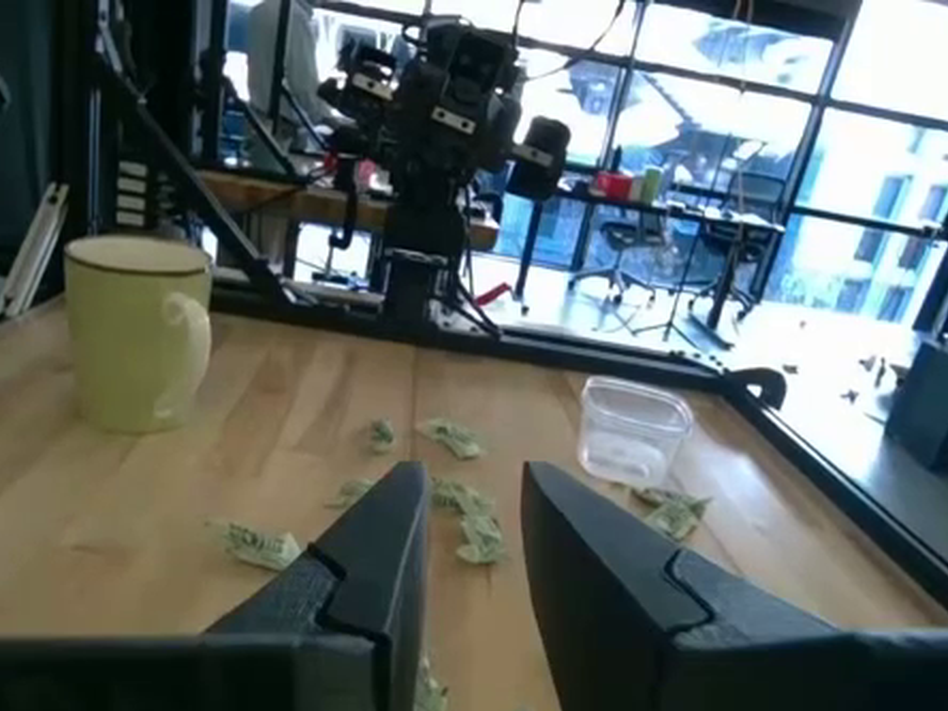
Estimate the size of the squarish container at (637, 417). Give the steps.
Physical size ≈ 7.2 cm
Edges: (583, 420), (678, 447)
Apparent size = √((678 - 583)² + (447 - 420)²) = 99 px
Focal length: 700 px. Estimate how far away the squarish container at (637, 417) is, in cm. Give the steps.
Distance from the camera = focal length × physical size / apparent size = 700 × 7.2 / 99 = 50.9 cm
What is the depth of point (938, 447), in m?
3.08
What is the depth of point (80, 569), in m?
0.34
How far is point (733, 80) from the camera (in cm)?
402.4
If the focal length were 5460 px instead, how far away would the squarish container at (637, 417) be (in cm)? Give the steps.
Distance from the camera = focal length × physical size / apparent size = 5460 × 7.2 / 99 = 397.1 cm
